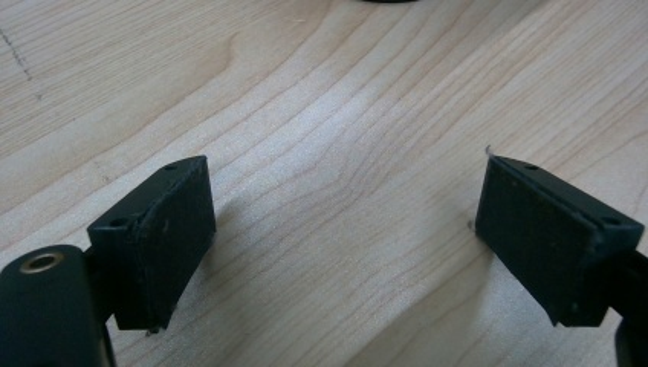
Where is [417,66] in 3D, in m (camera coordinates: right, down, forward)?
(0.036, -0.045, 0.128)

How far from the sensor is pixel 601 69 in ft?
0.420

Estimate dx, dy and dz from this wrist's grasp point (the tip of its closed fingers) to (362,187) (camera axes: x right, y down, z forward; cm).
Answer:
(0.3, -0.1, -0.5)

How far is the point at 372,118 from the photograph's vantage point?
0.118 metres

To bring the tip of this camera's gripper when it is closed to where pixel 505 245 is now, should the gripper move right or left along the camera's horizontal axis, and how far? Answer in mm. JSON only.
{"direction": "right", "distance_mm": 36}

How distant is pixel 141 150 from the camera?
111 mm

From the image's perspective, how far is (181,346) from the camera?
8.7 cm

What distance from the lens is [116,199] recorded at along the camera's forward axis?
104mm

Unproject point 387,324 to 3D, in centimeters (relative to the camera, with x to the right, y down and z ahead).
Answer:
(1.7, 3.8, 9.0)

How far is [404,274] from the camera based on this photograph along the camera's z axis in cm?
9.5

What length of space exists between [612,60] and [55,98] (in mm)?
212

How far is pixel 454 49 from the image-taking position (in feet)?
0.431

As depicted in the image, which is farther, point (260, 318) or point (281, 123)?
point (281, 123)

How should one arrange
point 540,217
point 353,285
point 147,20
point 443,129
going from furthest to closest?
point 147,20
point 443,129
point 353,285
point 540,217

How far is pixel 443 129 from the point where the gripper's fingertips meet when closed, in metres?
0.039

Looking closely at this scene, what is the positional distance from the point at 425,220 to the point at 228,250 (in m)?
0.060

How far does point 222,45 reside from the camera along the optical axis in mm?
131

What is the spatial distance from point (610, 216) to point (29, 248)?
5.75 inches

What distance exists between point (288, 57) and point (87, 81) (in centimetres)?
7.5

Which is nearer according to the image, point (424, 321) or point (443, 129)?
point (424, 321)

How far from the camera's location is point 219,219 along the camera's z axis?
0.102 meters

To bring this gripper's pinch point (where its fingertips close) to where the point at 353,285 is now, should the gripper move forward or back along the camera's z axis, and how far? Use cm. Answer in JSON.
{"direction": "back", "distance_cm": 1.7}

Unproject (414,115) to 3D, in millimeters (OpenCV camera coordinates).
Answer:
(32, -24, 118)

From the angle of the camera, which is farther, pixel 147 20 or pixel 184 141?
pixel 147 20

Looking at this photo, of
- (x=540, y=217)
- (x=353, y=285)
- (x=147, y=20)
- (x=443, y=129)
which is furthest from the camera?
(x=147, y=20)

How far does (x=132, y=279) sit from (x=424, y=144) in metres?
0.093

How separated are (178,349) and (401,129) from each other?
9.5 centimetres
